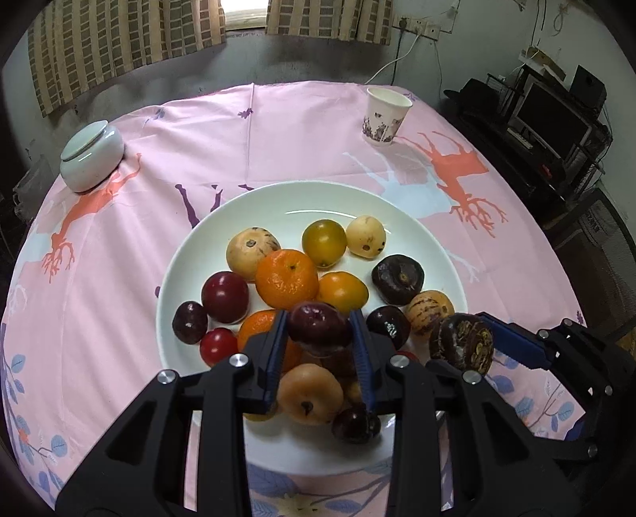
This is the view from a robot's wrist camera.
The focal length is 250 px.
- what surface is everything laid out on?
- a table with a pink deer-print cloth
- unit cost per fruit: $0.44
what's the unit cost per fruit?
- $0.44 per fruit
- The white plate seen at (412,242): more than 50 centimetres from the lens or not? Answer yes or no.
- no
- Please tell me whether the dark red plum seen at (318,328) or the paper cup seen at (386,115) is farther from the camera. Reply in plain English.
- My answer is the paper cup.
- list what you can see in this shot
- A plate of assorted fruit, a patterned cup, a white lidded pot, a patterned tablecloth, curtains, a monitor, a chair and a black gripper.
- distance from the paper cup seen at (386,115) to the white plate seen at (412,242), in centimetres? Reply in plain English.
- Straight line: 20.7 centimetres.
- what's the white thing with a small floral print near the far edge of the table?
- It's a paper cup with a plant pattern on it.
